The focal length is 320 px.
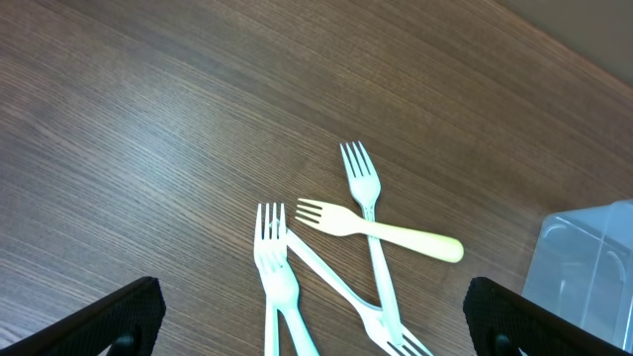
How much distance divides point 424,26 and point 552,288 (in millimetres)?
295

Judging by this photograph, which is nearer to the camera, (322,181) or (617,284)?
(322,181)

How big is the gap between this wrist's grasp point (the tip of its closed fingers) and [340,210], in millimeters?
181

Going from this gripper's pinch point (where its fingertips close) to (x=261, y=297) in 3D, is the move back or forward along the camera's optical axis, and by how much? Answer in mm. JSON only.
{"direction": "forward", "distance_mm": 165}

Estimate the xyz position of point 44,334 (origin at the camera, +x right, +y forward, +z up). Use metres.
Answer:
(-0.053, 0.061, -0.030)

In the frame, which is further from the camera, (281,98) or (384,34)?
(384,34)

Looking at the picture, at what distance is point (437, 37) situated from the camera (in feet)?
1.126

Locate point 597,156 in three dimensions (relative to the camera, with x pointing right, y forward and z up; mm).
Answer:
(309, 350, 25)

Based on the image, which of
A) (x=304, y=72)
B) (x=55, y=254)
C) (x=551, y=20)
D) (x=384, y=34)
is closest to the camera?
(x=55, y=254)

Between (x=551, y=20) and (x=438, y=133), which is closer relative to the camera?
(x=438, y=133)

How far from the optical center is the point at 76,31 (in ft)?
0.906

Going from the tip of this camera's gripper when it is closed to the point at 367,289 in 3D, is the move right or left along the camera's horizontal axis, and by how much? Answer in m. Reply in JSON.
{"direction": "right", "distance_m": 0.044}

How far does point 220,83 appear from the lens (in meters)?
0.290

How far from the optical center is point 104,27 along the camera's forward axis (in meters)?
0.281

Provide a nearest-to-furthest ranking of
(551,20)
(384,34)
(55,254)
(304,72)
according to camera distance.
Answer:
(55,254) → (304,72) → (384,34) → (551,20)

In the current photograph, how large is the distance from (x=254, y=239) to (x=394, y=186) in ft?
0.443

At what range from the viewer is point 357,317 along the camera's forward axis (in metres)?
0.270

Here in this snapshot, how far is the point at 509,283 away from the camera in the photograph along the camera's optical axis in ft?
0.988

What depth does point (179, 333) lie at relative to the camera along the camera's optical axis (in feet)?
0.800

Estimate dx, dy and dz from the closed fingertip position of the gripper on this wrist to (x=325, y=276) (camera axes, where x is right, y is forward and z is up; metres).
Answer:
(0.008, 0.173, -0.048)

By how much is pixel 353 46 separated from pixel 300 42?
0.054m

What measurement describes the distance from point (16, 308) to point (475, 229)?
378 millimetres

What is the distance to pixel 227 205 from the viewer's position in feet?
0.885

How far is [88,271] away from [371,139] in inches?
10.13

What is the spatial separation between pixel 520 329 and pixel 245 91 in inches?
10.73

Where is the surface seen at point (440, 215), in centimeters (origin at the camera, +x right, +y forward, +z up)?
(11.6, 30.2, -3.4)

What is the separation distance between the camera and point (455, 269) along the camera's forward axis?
29.4cm
